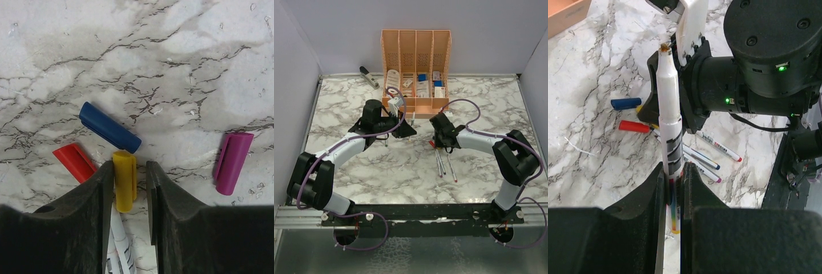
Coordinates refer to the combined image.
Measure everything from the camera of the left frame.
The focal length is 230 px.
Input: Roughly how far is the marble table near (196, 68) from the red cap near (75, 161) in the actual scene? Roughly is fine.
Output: 4 inches
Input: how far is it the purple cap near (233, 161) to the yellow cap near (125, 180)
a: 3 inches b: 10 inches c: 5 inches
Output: a: 3 inches
